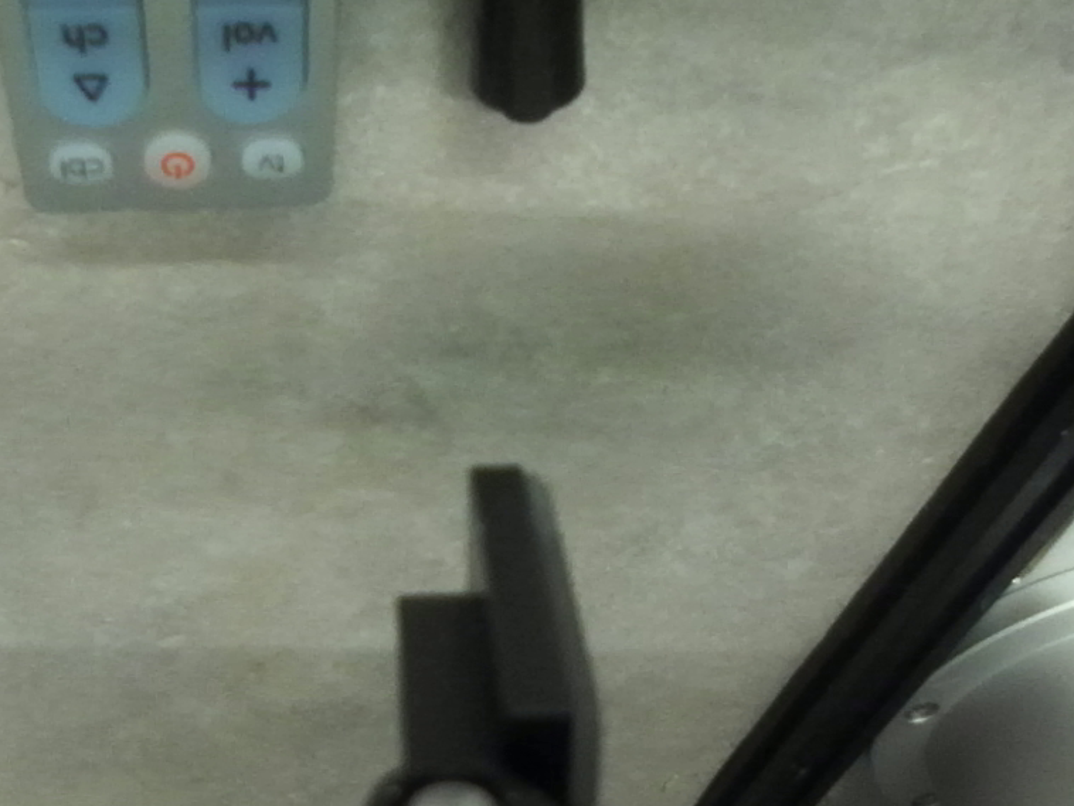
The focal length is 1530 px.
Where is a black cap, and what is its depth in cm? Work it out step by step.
Pixel: (530, 6)
Opposite edges: (476, 40), (583, 40)
Size in the image = 583 - 476 = 107 px
Real size ~ 1.6 cm
Depth = focal length * real size / size in the image = 1530 * 1.6 / 107 = 22.9 cm
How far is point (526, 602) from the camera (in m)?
0.123
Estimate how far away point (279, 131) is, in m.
0.226
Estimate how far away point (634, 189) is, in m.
0.270
